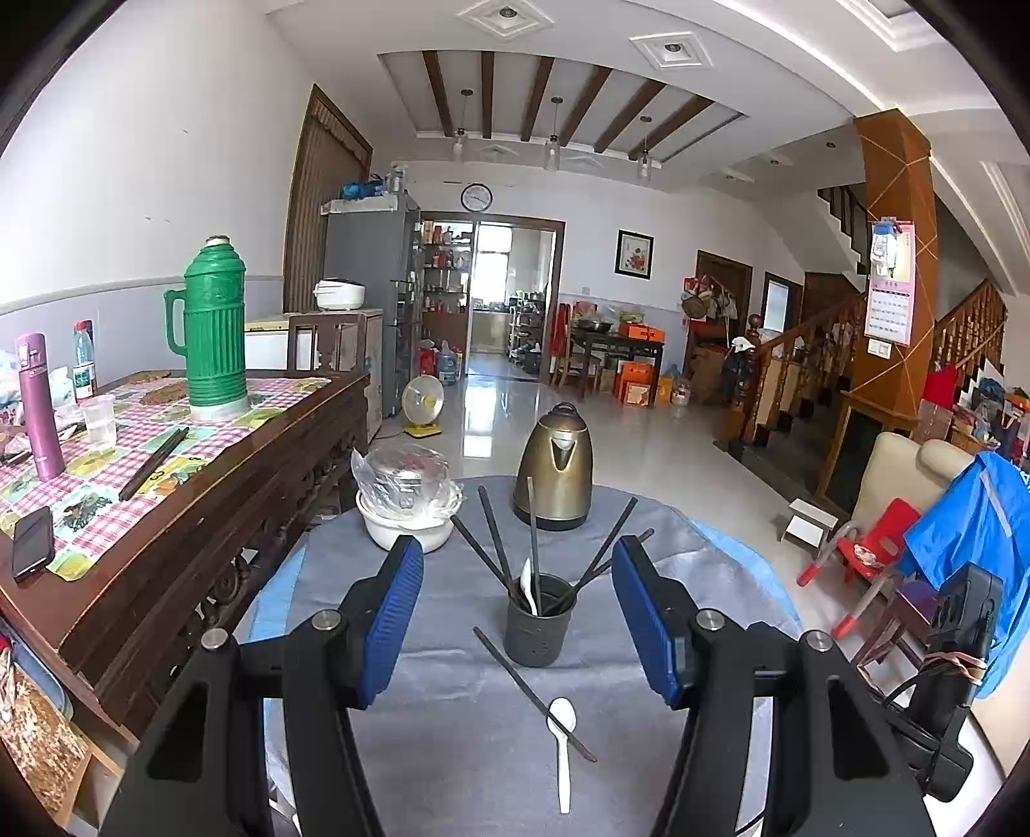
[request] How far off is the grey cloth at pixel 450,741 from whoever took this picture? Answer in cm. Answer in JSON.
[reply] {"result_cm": 32}
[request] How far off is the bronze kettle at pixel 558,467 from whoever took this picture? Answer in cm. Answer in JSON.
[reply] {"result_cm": 70}
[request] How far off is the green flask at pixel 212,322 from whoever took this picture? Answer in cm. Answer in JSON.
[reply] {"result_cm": 50}
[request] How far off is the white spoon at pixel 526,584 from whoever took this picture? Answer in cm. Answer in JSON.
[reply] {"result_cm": 44}
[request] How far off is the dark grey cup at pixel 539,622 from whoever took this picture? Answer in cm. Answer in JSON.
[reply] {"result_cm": 40}
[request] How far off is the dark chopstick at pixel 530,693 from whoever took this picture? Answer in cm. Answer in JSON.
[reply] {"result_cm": 39}
